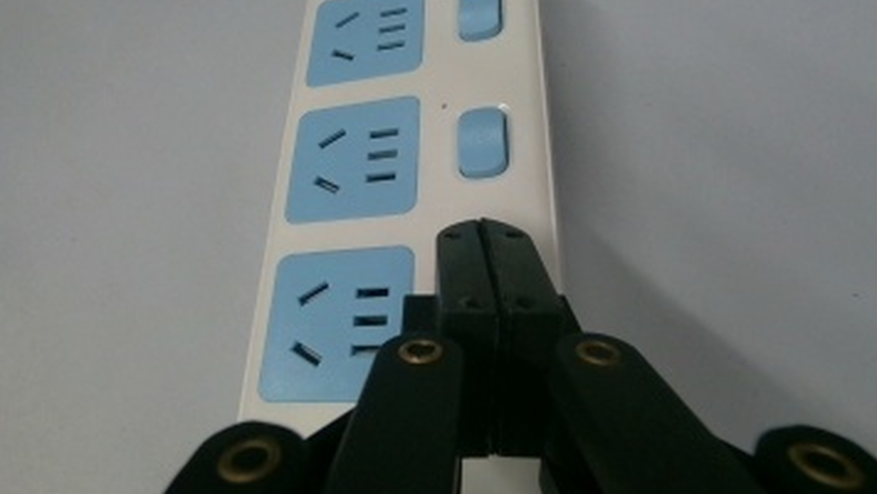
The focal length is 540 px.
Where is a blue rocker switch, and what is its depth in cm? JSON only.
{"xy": [480, 124], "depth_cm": 12.8}
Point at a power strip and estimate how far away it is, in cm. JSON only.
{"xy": [416, 156], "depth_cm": 13.1}
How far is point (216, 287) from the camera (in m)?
0.167
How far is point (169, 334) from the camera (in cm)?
16.5
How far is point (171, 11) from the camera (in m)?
0.236
